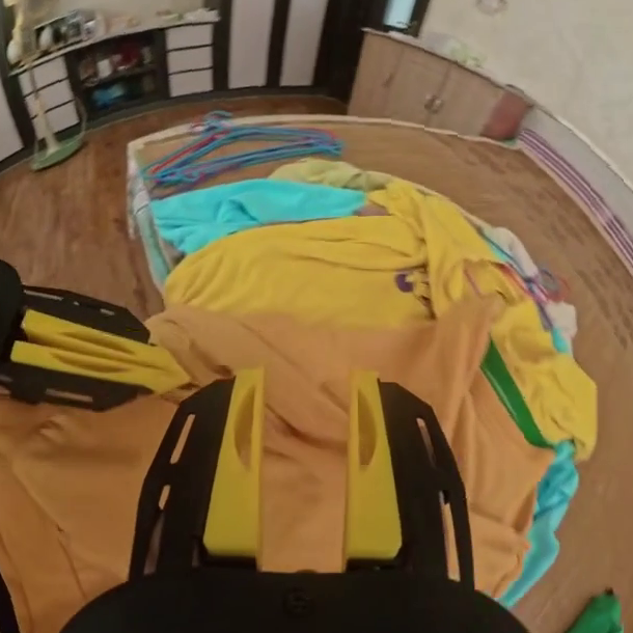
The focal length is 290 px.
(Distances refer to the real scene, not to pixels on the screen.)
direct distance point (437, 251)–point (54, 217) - 73.7 inches
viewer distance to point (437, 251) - 17.3 inches
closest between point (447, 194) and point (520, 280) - point (520, 280)
